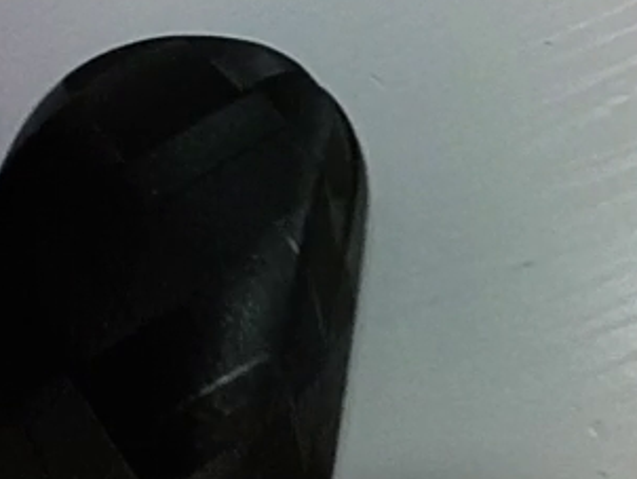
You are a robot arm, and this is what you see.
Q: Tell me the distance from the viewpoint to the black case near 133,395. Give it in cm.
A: Approx. 8.3 cm.
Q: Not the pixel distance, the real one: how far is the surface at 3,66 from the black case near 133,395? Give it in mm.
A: Approx. 118 mm.
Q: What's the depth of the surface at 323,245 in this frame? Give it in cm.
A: Approx. 10.1 cm.
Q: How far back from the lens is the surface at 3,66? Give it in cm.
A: Approx. 16.6 cm.
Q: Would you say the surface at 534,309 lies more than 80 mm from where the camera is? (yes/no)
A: Yes.
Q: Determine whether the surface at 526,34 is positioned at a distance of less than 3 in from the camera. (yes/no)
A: No.
